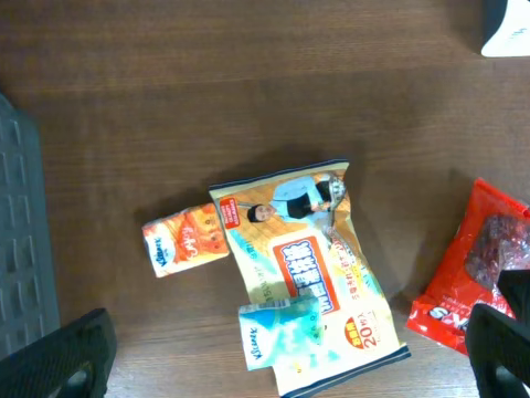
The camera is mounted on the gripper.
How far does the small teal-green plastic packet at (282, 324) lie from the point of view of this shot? 316 millimetres.
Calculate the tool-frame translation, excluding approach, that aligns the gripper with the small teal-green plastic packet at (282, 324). Left 9 millimetres and down 165 millimetres.
